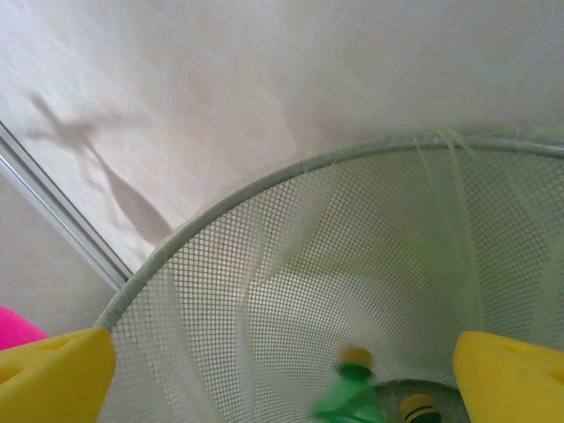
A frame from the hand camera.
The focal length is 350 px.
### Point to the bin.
(264, 185)

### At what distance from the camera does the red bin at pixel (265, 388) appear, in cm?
not in frame

